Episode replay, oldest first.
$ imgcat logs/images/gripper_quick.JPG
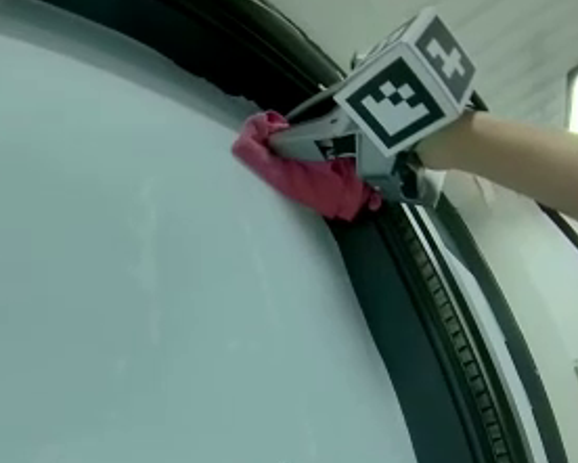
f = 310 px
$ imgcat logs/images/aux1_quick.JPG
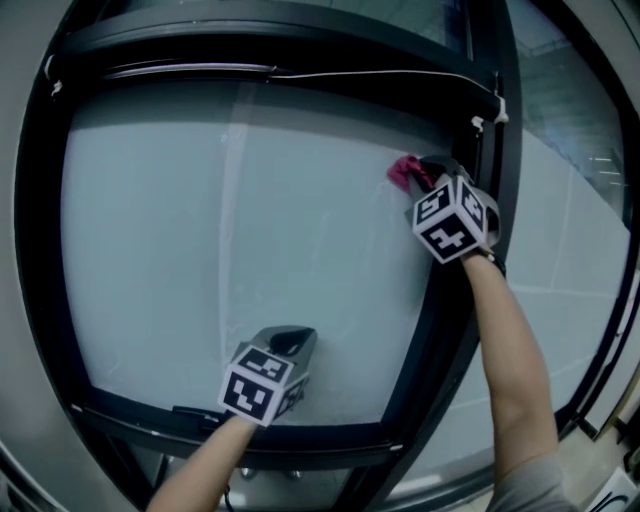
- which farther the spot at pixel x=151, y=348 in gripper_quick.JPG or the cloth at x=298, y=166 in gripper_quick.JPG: cloth at x=298, y=166 in gripper_quick.JPG
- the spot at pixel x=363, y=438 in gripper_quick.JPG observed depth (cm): 20.6
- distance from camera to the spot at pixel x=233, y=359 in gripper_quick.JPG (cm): 16.8
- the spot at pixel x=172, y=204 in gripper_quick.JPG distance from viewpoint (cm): 21.4
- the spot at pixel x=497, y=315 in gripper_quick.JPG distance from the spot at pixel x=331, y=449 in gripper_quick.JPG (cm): 226.3
